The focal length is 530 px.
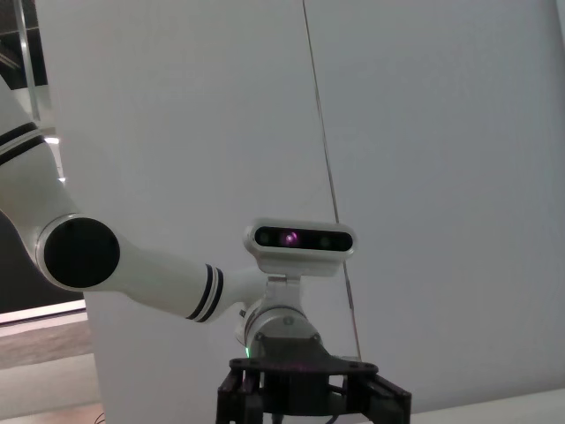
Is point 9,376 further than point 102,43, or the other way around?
point 9,376

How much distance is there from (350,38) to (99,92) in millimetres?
401

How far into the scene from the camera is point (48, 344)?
2.25m

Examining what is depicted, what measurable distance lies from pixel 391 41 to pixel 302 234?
50.0 centimetres

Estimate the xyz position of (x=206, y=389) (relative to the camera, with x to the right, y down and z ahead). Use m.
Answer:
(-0.129, 0.278, 0.846)

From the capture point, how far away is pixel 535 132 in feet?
2.78

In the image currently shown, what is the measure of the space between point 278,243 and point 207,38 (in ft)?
1.64

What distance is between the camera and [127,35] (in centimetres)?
83.6

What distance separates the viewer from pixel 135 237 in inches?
33.54

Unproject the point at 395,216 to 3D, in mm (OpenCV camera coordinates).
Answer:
(172, 6, 857)

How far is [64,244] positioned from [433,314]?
617 millimetres

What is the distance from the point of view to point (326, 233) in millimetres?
459

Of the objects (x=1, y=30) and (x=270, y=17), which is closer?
(x=270, y=17)

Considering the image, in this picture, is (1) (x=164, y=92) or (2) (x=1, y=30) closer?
(1) (x=164, y=92)

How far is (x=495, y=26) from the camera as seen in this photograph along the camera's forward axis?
836 millimetres

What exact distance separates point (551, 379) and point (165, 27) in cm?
82.9

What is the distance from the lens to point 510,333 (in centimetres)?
86.8

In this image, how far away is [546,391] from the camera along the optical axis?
0.86 m

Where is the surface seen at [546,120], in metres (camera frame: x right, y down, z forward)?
(0.404, -0.145, 0.845)

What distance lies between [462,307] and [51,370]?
1.80m

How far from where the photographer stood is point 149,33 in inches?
32.90
